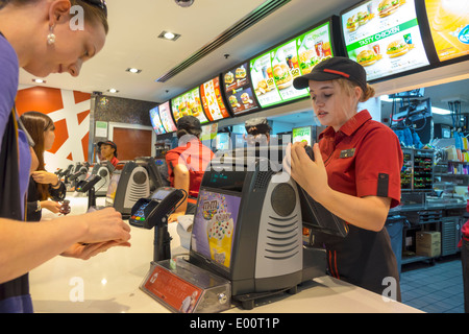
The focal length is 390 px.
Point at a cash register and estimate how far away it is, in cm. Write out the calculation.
Pixel: (256, 228)
Edges: (233, 157), (277, 292)
Apparent size = √((277 − 233)² + (292 − 157)²) = 142 px
Actual size ≈ 38.3 cm
Depth = focal length × actual size ÷ apparent size = 390 × 38.3 ÷ 142 = 105.2 cm
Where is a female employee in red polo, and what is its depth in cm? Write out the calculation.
Pixel: (351, 174)
Edges: (330, 60), (374, 291)
Apparent size = √((374 − 330)² + (291 − 60)²) = 235 px
Actual size ≈ 74.2 cm
Depth = focal length × actual size ÷ apparent size = 390 × 74.2 ÷ 235 = 123.1 cm
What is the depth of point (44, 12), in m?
0.763
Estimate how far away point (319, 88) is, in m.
1.298
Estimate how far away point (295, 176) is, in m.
1.067
